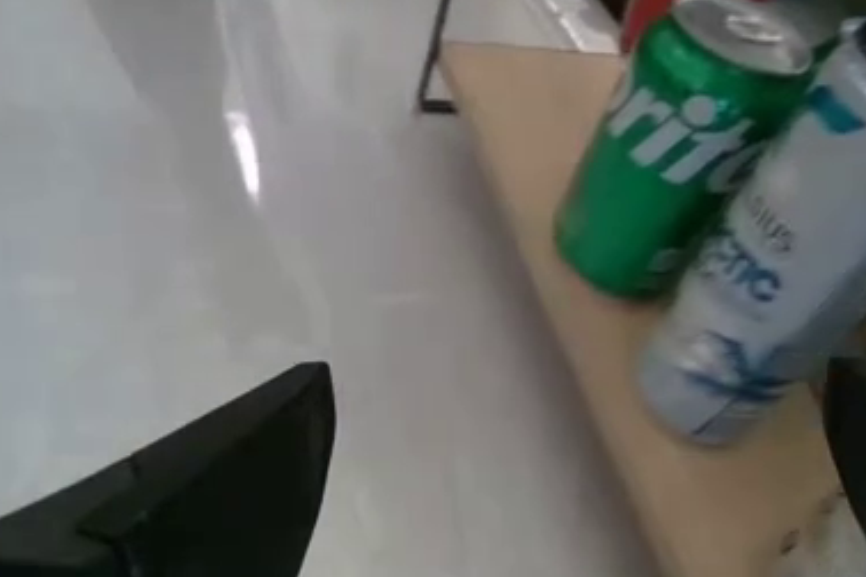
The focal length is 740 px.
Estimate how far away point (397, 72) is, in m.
0.493
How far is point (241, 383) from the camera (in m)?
0.305
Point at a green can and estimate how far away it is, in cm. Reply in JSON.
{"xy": [711, 88], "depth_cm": 26.1}
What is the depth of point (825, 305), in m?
0.231
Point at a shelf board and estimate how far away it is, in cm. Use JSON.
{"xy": [722, 500], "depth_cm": 27.7}
